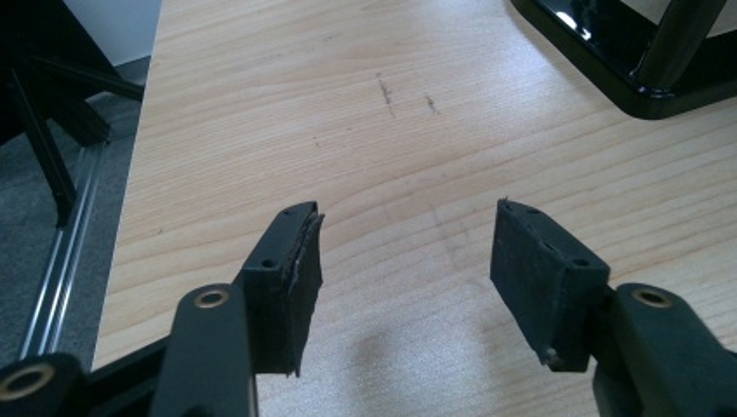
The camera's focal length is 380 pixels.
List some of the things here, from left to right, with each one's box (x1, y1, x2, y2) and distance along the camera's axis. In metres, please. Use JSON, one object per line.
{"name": "black metal chair base", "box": [0, 0, 144, 228], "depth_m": 0.967}
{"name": "glossy black monitor stand", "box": [511, 0, 737, 120], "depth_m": 0.161}

